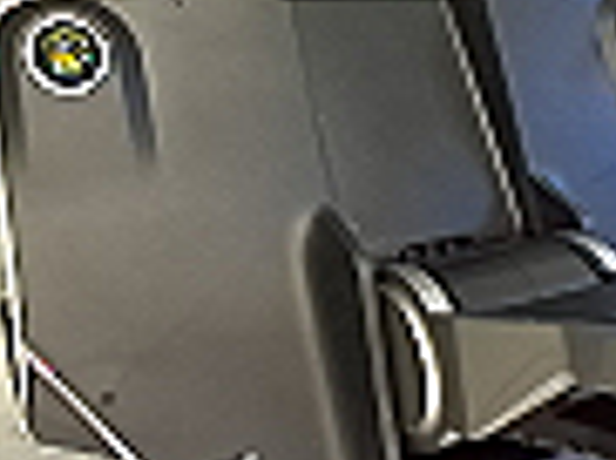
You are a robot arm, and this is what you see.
| distance camera to the spot at (118, 3) | 45.3 cm |
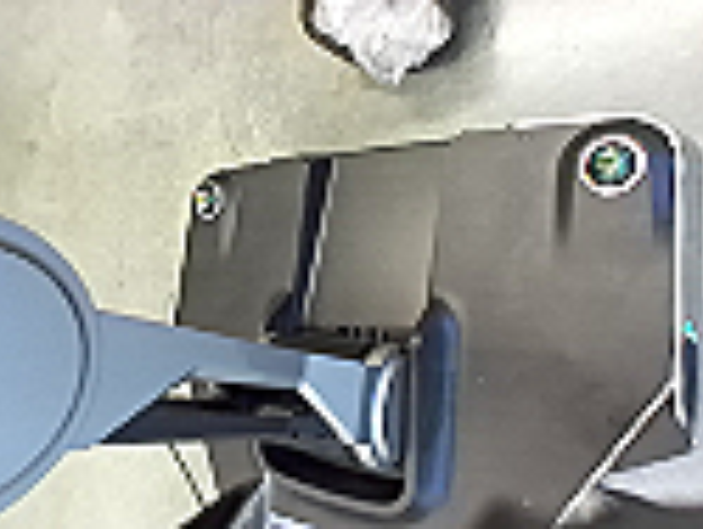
| distance camera to the spot at (373, 396) | 46.6 cm |
